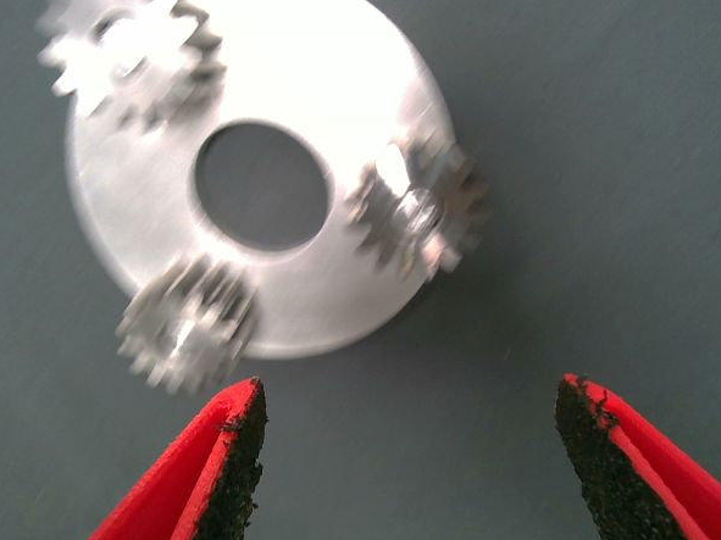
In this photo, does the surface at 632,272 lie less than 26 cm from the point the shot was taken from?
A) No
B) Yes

B

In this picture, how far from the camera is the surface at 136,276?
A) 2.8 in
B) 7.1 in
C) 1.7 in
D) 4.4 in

B

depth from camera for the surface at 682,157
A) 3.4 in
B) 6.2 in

B

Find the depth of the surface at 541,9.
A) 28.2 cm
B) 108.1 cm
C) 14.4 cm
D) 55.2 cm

C

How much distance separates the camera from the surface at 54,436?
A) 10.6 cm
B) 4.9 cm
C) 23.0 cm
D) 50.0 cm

C

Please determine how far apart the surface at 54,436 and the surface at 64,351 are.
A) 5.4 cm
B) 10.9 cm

A

